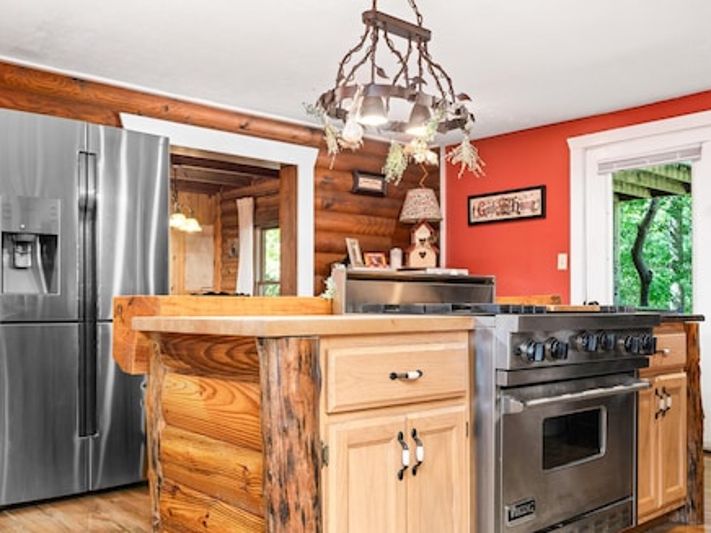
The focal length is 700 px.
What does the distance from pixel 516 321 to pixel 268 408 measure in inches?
33.5

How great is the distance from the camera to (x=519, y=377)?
85.7 inches

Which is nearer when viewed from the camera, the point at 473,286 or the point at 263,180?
the point at 473,286

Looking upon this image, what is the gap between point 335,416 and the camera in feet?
5.78

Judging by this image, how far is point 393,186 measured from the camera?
251 inches

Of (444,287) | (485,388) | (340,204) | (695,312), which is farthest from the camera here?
(340,204)

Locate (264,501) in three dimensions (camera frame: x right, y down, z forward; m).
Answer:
(-0.23, 0.59, 1.71)

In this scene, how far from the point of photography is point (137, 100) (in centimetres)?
460

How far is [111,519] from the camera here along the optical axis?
3.10 meters

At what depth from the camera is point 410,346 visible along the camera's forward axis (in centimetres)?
197

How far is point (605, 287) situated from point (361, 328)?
4.17m

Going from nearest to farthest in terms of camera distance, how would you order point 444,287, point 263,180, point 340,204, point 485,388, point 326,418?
point 326,418
point 485,388
point 444,287
point 340,204
point 263,180

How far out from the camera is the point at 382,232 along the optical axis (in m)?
6.28

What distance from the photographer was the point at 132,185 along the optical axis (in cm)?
372

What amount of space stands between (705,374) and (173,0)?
4064 mm

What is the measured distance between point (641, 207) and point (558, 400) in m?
3.53

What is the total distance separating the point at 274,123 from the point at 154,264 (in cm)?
208

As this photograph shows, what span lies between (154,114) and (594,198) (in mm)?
3375

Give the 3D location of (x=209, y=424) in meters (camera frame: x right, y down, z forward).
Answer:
(-0.42, 0.45, 1.95)

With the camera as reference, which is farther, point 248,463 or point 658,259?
point 658,259

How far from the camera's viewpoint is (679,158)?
509cm

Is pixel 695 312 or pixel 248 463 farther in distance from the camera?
pixel 695 312

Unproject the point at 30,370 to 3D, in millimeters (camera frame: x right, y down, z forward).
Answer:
(-1595, 511, 3302)
